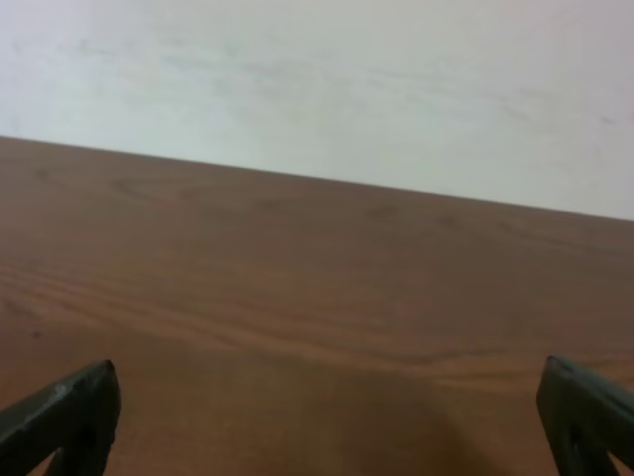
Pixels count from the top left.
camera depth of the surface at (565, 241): 20.2 inches
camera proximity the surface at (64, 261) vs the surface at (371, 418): the surface at (371, 418)
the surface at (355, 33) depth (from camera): 20.2 inches
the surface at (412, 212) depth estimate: 21.5 inches
